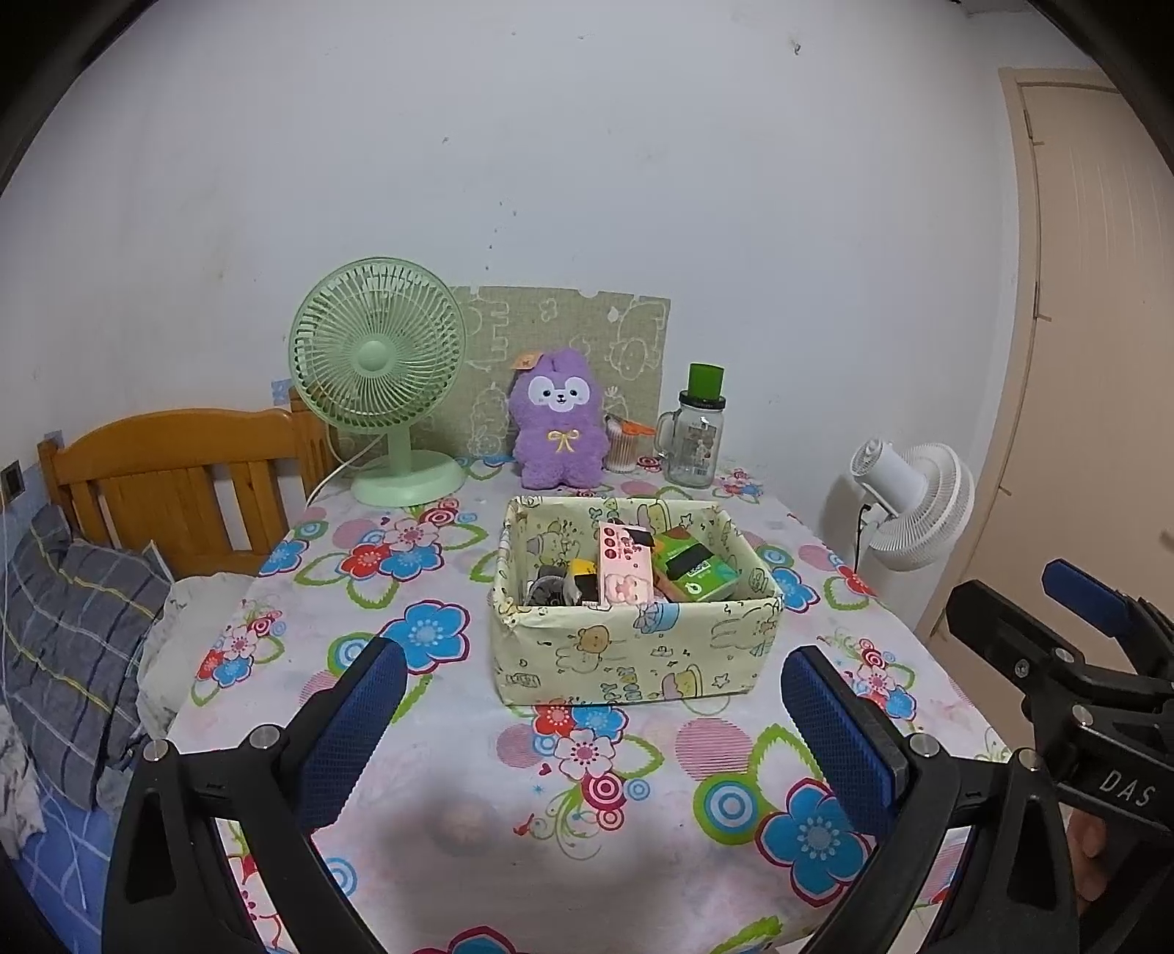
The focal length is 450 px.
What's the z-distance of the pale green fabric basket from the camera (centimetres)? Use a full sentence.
The scene depth at the pale green fabric basket is 28.7 centimeters.
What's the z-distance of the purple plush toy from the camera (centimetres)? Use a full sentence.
The scene depth at the purple plush toy is 63.3 centimeters.
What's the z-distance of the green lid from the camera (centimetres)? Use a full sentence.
The scene depth at the green lid is 62.2 centimeters.
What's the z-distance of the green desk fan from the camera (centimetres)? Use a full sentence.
The scene depth at the green desk fan is 42.5 centimeters.
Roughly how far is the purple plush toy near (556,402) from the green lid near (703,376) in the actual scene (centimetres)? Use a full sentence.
Measured in 3D, the distance from the purple plush toy near (556,402) to the green lid near (703,376) is 21.7 centimeters.
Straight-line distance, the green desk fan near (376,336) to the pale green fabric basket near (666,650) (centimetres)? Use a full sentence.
The estimated distance from the pale green fabric basket near (666,650) to the green desk fan near (376,336) is 42.4 centimeters.
